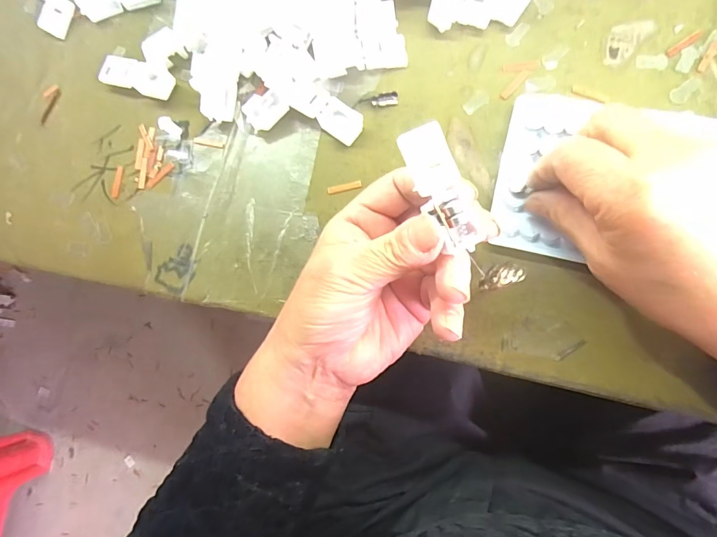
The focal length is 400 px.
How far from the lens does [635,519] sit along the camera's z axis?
299mm

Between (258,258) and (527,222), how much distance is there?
0.546 feet

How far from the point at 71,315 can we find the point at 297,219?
1.13 metres

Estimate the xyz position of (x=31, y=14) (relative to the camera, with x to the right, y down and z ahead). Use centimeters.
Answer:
(-24.9, -19.4, 30.6)

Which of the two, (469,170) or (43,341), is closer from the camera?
(469,170)

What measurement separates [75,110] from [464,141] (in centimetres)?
27.5

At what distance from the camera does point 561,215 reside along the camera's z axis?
8.10 inches

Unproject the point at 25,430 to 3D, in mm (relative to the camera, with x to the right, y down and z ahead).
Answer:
(-837, 407, 1007)

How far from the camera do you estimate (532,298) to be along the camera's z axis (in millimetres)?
235

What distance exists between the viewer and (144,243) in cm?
26.7

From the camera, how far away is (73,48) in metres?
0.30

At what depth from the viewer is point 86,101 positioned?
28.8 cm

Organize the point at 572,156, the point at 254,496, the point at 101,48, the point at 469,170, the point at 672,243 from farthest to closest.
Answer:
the point at 101,48 → the point at 469,170 → the point at 254,496 → the point at 572,156 → the point at 672,243

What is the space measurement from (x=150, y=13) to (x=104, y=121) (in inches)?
3.51

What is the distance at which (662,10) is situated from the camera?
246 millimetres

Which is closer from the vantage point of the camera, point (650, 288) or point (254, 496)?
point (650, 288)

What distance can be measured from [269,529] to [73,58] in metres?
0.35

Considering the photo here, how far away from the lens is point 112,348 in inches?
41.83

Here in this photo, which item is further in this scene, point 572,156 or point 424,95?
point 424,95

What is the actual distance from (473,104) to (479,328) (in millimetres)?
140

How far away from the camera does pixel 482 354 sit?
23.4 cm

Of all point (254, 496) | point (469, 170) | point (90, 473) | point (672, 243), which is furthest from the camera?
point (90, 473)

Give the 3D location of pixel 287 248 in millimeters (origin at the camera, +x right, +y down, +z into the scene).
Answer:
(-46, -13, 257)
